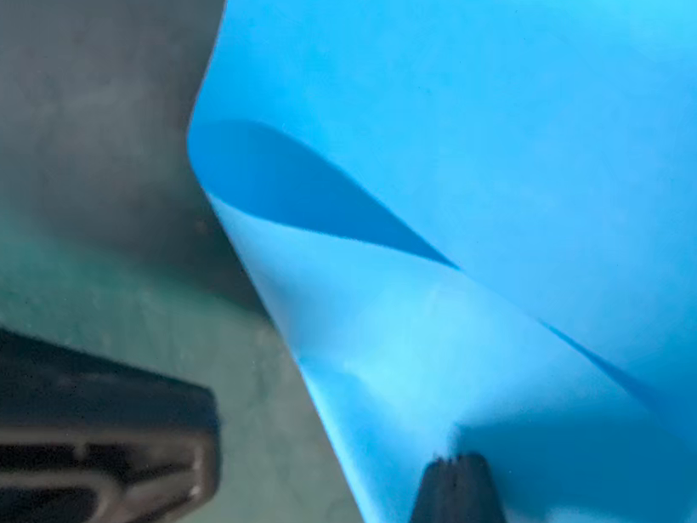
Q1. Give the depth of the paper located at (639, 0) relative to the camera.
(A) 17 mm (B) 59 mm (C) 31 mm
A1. (B)

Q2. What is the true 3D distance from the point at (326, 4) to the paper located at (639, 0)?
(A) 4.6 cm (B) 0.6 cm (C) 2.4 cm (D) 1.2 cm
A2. (A)

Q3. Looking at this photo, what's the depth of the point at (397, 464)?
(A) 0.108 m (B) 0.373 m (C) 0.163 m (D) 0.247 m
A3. (A)

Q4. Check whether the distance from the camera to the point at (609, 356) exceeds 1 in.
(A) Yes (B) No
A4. (A)

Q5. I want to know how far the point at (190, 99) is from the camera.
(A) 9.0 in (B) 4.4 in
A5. (B)

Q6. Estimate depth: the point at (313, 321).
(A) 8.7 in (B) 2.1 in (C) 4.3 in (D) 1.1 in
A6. (C)

